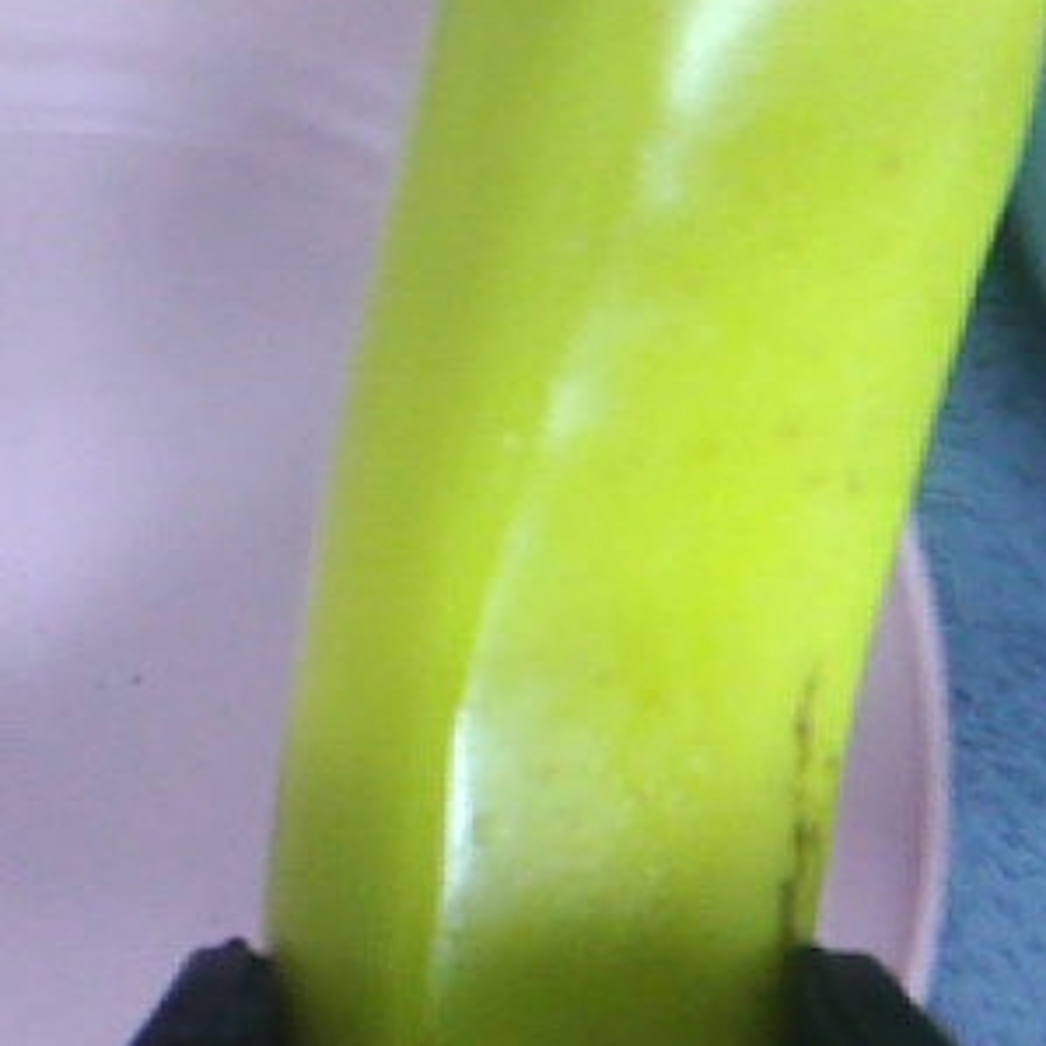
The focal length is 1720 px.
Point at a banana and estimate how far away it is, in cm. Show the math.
Location: (715, 152)
Opposite edges: (301, 684), (837, 768)
Size in the image = √((837 − 301)² + (768 − 684)²) = 543 px
Real size ≈ 3.6 cm
Depth = focal length × real size / size in the image = 1720 × 3.6 / 543 = 11.4 cm
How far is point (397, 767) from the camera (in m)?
0.107
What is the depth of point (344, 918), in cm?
11.0
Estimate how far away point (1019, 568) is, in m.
0.253
